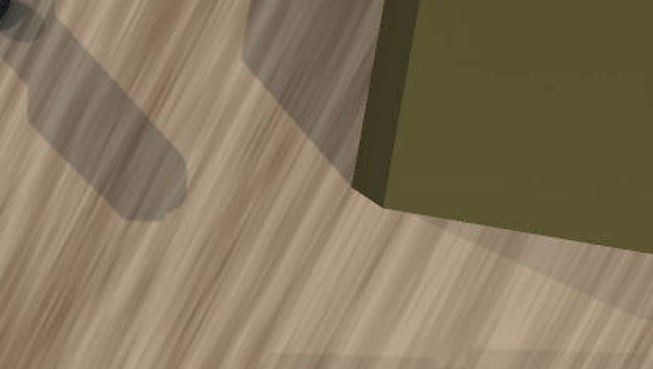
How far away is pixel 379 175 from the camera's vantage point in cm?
16.8

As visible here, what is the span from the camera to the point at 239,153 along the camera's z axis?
0.203 m

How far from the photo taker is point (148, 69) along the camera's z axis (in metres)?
0.201

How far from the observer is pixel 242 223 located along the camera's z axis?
204mm

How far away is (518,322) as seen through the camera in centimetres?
20.9

